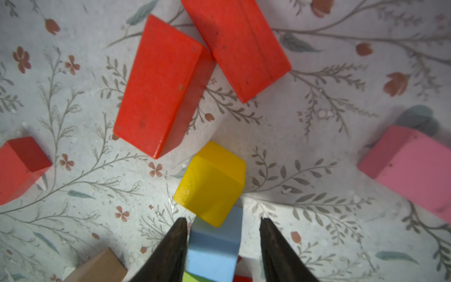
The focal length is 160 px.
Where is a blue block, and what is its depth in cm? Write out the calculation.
Pixel: (213, 247)
Endpoints: (189, 239), (239, 246)
Size in pixels = sqrt((239 - 189)^2 + (246 - 239)^2) = 50 px
Real size ≈ 2.9 cm
Distance from the camera = focal length * real size / size in pixels = 160 * 2.9 / 50 = 9.3 cm
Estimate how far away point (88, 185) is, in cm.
13.6
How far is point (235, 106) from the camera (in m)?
0.101
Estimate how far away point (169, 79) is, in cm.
7.9
